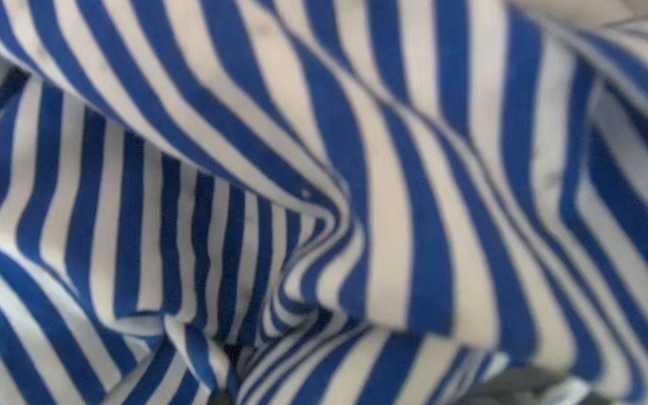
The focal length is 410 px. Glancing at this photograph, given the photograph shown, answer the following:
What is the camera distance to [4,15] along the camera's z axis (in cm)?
6.0

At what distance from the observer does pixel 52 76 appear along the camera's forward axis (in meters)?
0.064

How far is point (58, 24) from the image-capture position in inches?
2.36

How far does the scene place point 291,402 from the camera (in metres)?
0.074
